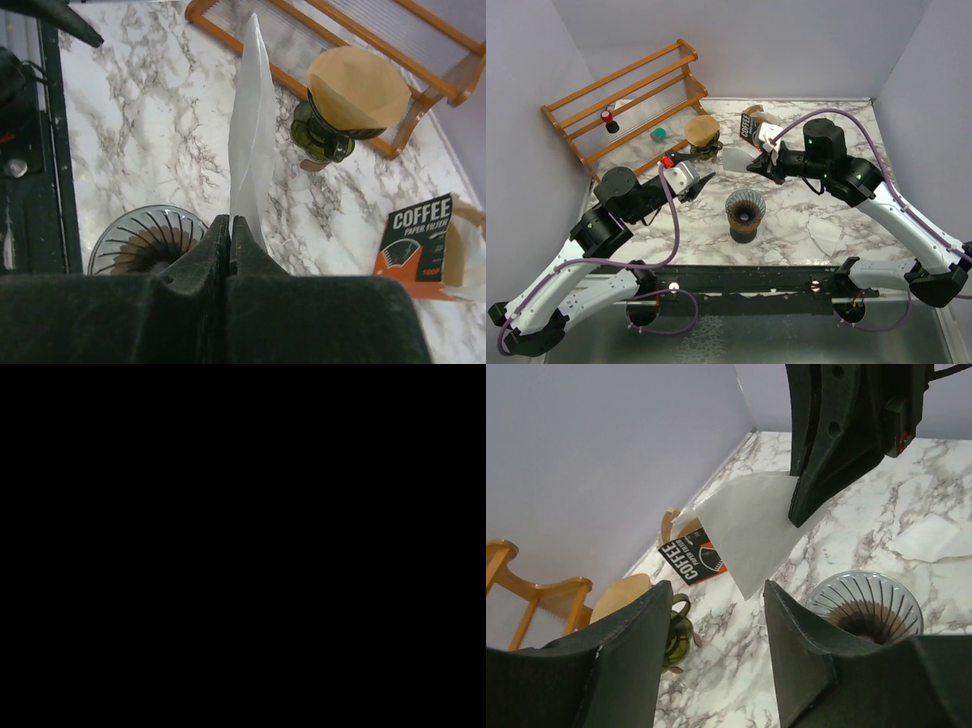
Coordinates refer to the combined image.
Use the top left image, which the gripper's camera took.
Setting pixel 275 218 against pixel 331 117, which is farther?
pixel 275 218

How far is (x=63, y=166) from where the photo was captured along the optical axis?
46.8cm

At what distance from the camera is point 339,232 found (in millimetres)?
513

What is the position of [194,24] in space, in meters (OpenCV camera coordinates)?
(-0.099, -0.321, 0.613)

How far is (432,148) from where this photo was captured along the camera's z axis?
0.62 m

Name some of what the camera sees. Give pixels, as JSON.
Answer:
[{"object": "ribbed glass dripper", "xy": [146, 240]}, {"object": "white paper coffee filter", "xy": [253, 112]}]

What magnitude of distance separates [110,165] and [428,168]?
59.4 centimetres

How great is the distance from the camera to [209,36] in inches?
23.96

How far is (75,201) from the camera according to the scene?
0.45m

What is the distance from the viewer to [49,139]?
47.7 cm

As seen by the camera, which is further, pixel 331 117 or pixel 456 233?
pixel 456 233

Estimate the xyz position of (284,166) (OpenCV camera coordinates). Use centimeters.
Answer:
(7.4, -2.7, 53.8)

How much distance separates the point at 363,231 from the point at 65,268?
47.2 centimetres

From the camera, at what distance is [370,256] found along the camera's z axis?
508 millimetres

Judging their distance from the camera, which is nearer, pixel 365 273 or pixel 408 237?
pixel 408 237

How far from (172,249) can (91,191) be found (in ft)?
0.73

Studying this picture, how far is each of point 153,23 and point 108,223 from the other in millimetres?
406

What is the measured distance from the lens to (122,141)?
19.61 inches
